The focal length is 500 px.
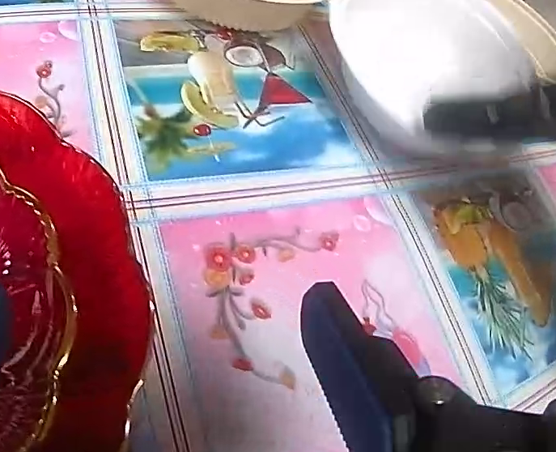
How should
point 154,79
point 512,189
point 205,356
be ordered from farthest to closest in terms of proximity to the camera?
point 512,189, point 154,79, point 205,356

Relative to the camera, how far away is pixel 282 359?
0.669ft

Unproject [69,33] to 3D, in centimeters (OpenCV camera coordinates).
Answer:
(-12.3, -11.5, 26.4)

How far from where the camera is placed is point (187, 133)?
0.829 feet

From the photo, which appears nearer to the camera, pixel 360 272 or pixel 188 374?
pixel 188 374

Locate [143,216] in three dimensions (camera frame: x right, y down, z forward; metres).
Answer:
(-0.060, -0.004, 0.218)

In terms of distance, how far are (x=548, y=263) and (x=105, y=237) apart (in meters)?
0.275

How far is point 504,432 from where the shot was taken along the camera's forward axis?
3.11 inches

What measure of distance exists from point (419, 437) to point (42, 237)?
5.64 inches

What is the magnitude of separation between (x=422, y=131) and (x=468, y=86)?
0.111 metres

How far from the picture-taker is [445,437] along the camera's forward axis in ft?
0.250

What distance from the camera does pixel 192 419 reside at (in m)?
0.178

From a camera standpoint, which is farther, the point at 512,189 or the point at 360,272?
the point at 512,189

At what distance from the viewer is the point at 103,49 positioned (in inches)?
10.46

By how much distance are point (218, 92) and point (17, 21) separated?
135mm

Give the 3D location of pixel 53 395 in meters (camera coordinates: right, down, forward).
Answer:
(-0.067, 0.055, 0.138)

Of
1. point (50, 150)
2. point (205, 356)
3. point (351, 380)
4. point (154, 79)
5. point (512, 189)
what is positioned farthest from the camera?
point (512, 189)

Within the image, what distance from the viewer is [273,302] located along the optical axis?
8.53 inches

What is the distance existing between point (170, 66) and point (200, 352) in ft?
0.557

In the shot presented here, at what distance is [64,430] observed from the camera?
13.1 centimetres

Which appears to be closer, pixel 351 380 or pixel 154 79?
pixel 351 380

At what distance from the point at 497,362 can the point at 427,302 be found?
0.174 ft

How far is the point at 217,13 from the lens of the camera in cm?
28.6
